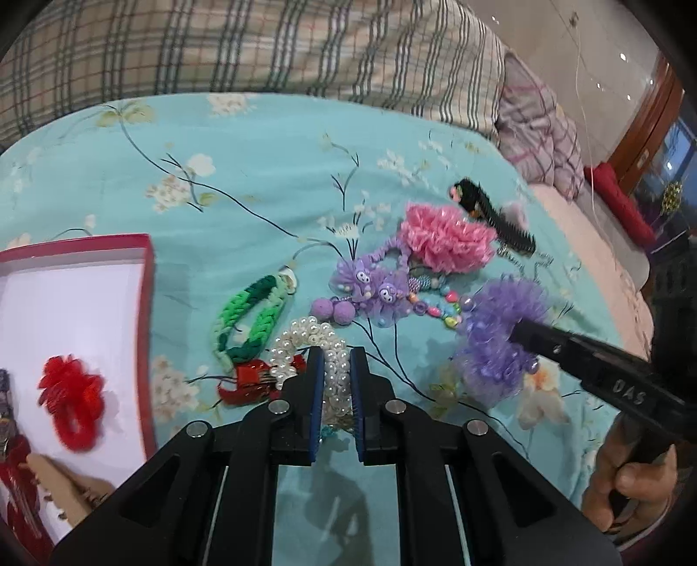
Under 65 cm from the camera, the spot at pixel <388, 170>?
Yes.
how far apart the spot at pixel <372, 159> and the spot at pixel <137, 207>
About 25.8 cm.
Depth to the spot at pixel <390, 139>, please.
About 32.8 cm.
